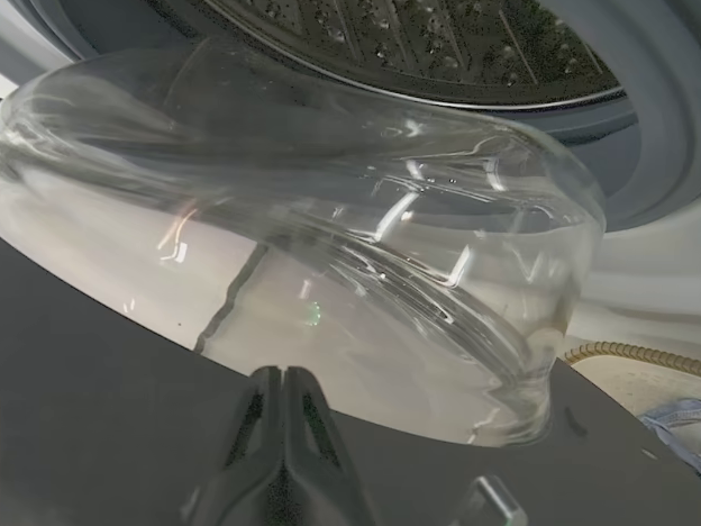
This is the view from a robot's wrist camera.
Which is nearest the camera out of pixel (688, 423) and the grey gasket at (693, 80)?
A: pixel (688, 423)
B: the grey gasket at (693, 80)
B
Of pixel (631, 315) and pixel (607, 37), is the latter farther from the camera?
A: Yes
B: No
B
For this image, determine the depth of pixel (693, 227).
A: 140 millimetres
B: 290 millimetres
B
